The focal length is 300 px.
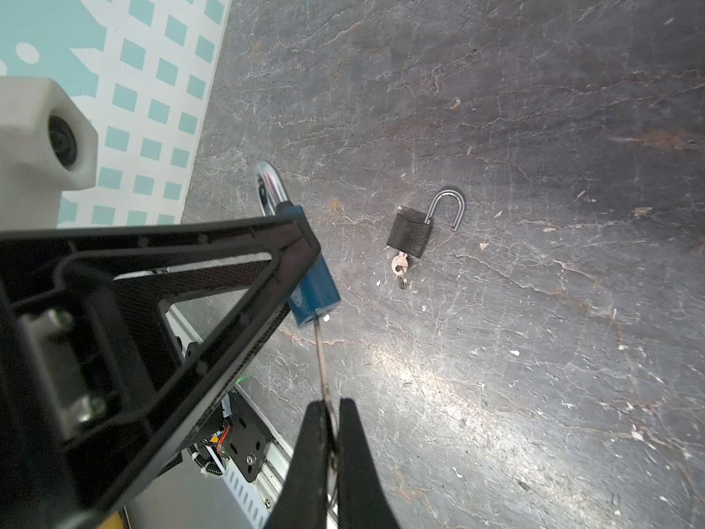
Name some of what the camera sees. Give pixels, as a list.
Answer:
- key (322, 362)

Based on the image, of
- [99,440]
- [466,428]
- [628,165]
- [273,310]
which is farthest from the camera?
[466,428]

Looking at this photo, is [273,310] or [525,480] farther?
[525,480]

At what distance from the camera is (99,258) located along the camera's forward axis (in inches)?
2.87

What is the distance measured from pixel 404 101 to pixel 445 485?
12.25 inches

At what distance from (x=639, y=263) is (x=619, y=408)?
85 millimetres

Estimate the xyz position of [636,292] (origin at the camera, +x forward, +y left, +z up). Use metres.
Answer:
(0.194, -0.172, -0.016)

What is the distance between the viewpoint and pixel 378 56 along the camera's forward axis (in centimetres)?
28.7

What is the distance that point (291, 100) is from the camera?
0.35 meters

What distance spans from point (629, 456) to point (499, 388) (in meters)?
0.07

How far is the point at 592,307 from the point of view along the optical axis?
204 mm

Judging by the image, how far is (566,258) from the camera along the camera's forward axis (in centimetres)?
21.1

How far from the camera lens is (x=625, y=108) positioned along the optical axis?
0.638 ft

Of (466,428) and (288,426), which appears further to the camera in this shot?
(288,426)

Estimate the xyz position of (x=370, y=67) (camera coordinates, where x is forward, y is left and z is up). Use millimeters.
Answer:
(292, -17, 185)

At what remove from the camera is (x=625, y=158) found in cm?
19.5

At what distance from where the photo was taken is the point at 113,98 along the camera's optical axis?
1.362ft

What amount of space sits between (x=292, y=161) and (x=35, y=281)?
0.31 meters
